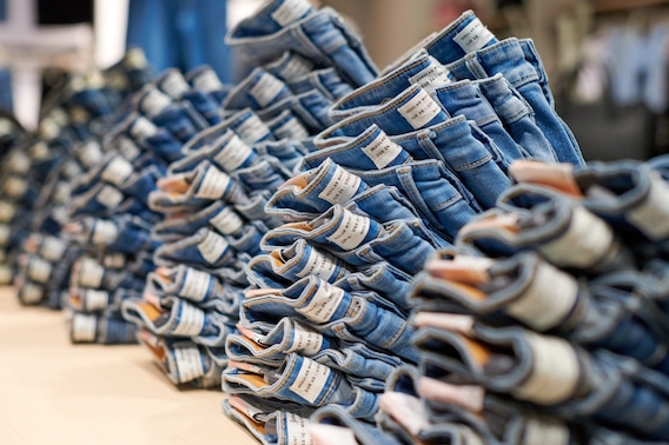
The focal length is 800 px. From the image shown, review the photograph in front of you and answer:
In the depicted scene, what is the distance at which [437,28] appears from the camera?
14.1ft

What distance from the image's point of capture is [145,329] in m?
1.00

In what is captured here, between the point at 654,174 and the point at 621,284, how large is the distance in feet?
0.23

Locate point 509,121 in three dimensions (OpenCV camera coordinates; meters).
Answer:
(0.15, -0.09, 0.71)

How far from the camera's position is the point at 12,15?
3407mm

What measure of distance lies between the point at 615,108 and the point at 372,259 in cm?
235

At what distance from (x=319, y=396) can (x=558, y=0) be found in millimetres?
3448

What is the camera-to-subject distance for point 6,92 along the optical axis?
2.82 metres

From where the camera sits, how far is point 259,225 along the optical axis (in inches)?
35.0

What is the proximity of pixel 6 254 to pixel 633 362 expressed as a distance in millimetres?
1433

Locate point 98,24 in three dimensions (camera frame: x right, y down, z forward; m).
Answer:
(-1.13, -0.95, 3.83)

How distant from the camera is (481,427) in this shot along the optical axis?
1.52 ft

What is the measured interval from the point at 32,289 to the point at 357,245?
877mm

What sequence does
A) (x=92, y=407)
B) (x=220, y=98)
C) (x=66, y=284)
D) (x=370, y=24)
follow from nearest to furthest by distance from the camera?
1. (x=92, y=407)
2. (x=220, y=98)
3. (x=66, y=284)
4. (x=370, y=24)

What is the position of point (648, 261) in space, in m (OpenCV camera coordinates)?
(0.19, 0.02, 0.47)

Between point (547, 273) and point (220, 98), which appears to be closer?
point (547, 273)

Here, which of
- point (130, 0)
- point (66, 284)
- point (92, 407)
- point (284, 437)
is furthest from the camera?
point (130, 0)

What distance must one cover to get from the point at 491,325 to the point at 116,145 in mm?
891

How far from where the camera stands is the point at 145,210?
114 centimetres

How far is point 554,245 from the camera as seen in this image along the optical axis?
1.49 feet

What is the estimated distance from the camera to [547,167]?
509 mm

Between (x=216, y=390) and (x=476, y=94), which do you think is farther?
(x=216, y=390)
